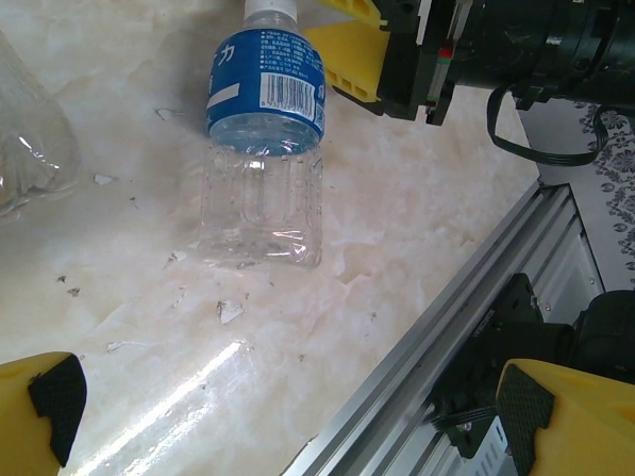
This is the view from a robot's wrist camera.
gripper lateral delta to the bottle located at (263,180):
1.8 cm left
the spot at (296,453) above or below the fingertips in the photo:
below
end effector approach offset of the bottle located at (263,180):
18.0 cm
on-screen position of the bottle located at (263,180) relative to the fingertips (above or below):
above
